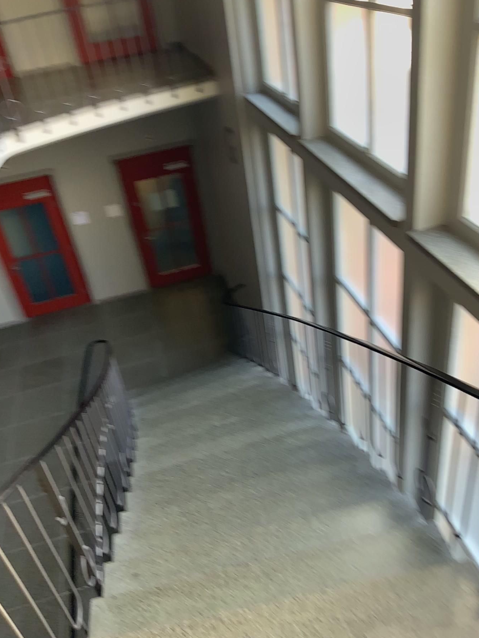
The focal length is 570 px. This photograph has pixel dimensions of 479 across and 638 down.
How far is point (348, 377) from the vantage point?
417 cm

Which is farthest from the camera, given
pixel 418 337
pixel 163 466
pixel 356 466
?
pixel 163 466

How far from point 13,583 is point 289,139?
142 inches

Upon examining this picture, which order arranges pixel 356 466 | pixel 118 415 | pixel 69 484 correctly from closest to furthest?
pixel 69 484 → pixel 356 466 → pixel 118 415

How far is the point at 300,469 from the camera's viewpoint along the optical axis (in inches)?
149

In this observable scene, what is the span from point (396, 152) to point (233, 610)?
277 centimetres

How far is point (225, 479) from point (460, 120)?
2600 millimetres

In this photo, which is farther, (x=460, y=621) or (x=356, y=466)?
(x=356, y=466)

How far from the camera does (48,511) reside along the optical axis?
2285mm

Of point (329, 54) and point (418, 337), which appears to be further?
point (329, 54)

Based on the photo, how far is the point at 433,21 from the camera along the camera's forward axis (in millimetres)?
2290

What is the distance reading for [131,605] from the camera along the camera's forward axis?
248cm

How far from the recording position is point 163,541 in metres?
3.08

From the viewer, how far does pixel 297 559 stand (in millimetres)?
2630

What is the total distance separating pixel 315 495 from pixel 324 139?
94.4 inches

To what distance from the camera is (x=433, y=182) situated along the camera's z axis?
8.63ft

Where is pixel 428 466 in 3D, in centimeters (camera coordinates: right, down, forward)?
(94, 73, 282)

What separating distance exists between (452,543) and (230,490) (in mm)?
1530

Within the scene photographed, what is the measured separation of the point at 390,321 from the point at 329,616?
2184 millimetres

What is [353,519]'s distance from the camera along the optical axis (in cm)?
291

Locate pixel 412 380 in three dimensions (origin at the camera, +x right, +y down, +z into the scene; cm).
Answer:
(101, 36, 331)

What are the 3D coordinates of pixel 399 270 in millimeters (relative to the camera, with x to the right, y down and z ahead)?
(1020, -308, 3634)

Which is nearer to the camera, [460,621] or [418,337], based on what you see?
[460,621]
